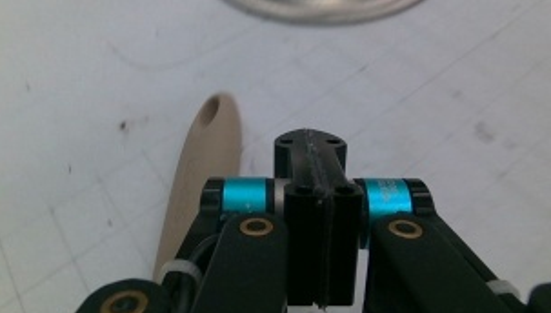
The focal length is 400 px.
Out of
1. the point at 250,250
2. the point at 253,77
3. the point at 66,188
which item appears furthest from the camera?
the point at 253,77

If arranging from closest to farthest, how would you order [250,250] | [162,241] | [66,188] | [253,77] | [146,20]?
[250,250]
[162,241]
[66,188]
[253,77]
[146,20]

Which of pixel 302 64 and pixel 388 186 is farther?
pixel 302 64

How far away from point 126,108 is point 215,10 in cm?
7.4

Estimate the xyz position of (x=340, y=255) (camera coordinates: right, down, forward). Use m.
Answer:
(0.012, 0.018, 0.072)

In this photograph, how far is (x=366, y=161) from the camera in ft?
0.497

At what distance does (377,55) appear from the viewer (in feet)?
0.596

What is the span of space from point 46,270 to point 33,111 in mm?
77

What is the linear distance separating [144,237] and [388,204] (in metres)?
0.095

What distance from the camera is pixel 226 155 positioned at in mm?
135

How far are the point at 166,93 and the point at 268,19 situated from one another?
6.6 cm

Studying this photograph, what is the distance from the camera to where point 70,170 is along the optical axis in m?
0.156

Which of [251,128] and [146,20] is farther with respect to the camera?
[146,20]

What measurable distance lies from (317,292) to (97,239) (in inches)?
3.81

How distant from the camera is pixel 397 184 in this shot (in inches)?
3.06

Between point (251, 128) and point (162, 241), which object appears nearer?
point (162, 241)

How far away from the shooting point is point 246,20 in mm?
200

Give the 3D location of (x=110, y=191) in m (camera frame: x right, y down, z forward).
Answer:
(-0.063, 0.013, 0.149)

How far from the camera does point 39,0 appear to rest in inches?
8.61

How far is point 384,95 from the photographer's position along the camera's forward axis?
0.553 ft

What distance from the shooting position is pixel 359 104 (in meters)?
0.166

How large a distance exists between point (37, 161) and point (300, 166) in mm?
129

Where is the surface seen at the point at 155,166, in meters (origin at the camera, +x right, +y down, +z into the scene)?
(-0.047, 0.004, 0.154)
